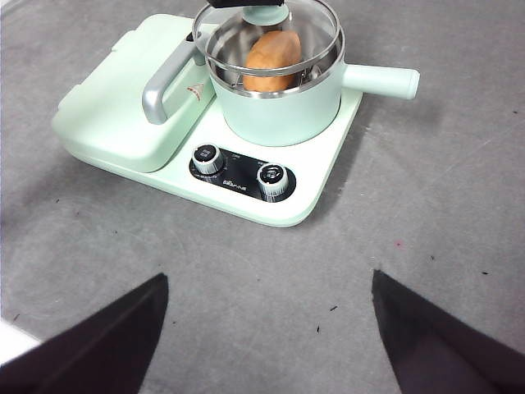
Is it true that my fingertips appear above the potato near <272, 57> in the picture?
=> No.
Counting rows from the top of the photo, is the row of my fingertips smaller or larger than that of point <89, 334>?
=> Smaller.
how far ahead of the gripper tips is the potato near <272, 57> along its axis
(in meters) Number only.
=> 0.336
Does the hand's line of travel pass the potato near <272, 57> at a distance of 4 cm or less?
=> No.
